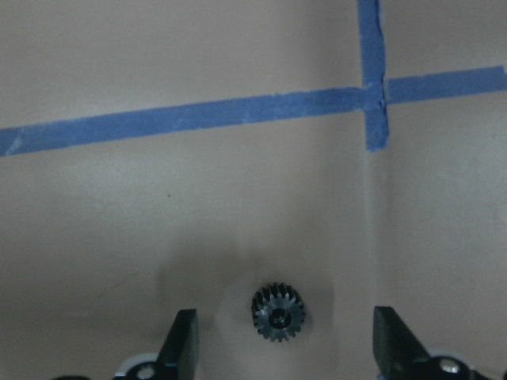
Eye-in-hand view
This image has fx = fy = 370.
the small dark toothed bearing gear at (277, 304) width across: 2 centimeters
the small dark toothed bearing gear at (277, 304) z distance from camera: 15 centimeters
